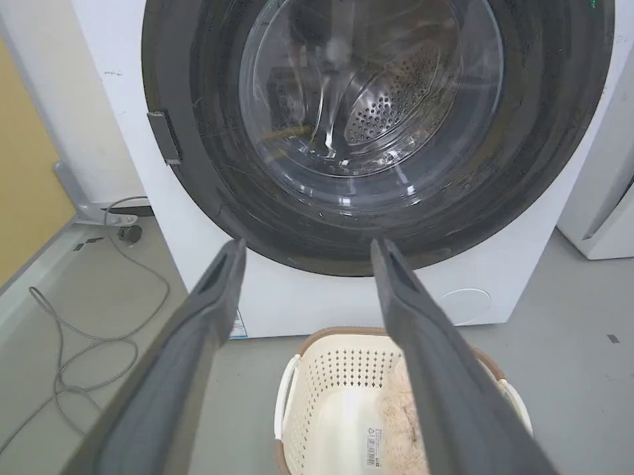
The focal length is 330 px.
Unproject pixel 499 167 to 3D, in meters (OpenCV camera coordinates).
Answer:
(0.231, -0.088, 0.405)

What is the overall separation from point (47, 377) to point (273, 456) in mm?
518

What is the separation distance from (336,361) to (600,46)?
1.757 feet

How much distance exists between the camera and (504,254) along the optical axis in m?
0.53

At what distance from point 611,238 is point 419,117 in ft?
2.16

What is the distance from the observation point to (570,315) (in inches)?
27.19

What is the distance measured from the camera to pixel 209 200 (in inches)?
16.39

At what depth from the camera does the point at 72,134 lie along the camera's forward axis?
0.91 m

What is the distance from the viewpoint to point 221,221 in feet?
1.43

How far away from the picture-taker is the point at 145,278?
87.5cm

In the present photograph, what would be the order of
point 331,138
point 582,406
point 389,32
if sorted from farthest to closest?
point 582,406, point 331,138, point 389,32

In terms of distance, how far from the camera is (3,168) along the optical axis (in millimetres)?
756

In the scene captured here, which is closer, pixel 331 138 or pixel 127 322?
pixel 331 138

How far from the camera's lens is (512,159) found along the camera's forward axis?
0.39 metres

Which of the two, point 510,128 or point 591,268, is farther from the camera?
point 591,268

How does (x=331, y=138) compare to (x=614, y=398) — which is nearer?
(x=331, y=138)

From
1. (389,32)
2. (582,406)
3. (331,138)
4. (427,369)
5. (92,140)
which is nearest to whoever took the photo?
(427,369)

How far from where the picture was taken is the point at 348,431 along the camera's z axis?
1.774 feet

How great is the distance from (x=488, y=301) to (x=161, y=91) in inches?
24.47

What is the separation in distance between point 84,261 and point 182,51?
2.928 ft

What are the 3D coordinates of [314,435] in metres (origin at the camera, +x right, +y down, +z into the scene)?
(-0.006, 0.322, 0.530)

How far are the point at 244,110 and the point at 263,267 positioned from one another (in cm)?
25.3

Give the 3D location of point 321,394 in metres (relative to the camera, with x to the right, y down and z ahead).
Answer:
(0.008, 0.275, 0.571)
